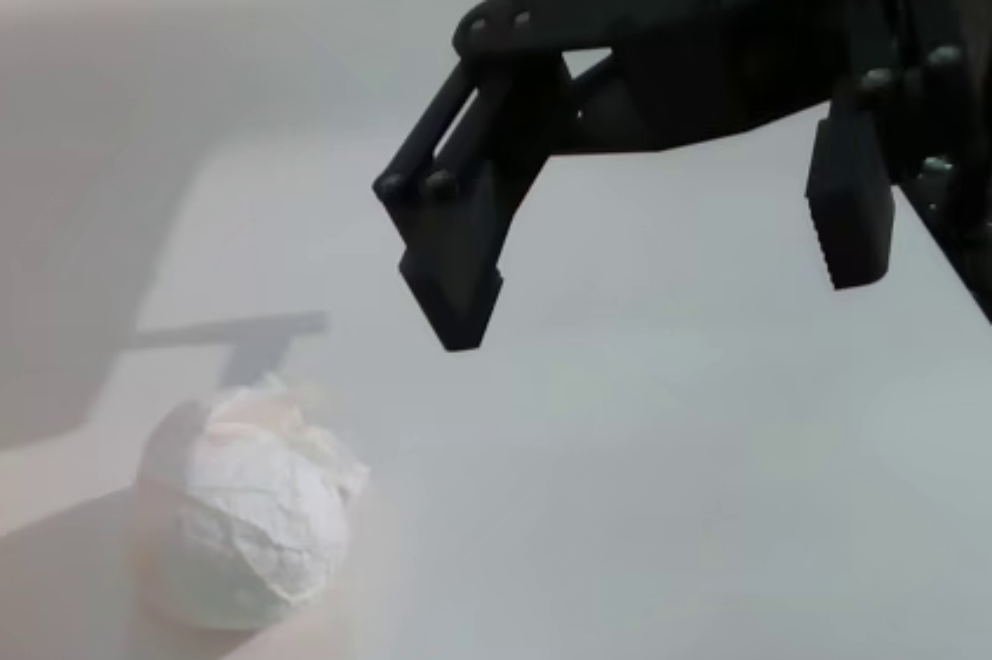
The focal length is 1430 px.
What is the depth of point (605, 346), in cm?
40.9
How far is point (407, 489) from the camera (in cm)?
36.7
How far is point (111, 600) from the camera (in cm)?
34.0
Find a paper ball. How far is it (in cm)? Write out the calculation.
Position in the image: (245, 489)
Endpoints: (211, 628), (275, 387)
Span in pixels = √((275 − 211)² + (628 − 387)²) = 249 px
Real span ≈ 5.8 cm
Distance from the camera = focal length × real span ÷ span in pixels = 1430 × 5.8 ÷ 249 = 33.3 cm
